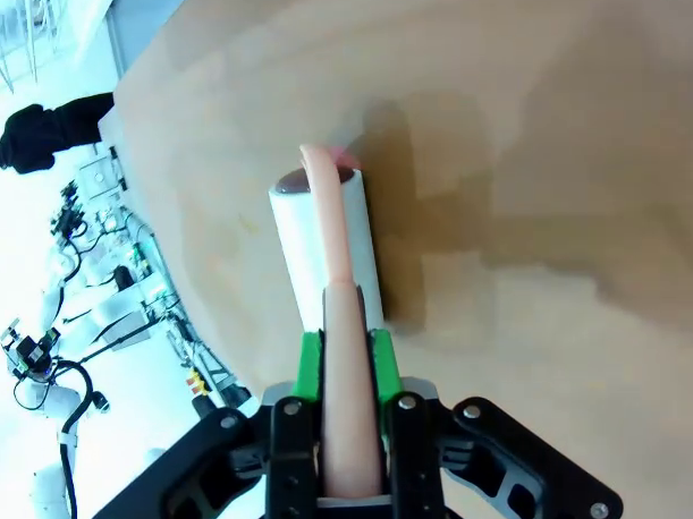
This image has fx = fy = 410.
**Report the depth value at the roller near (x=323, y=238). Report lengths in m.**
Approx. 0.17 metres.

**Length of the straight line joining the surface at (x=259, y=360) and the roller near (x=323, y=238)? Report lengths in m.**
Approx. 0.40 metres.

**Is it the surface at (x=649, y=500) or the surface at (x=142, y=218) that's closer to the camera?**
The surface at (x=649, y=500).

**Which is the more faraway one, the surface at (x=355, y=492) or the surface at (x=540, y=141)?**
The surface at (x=540, y=141).

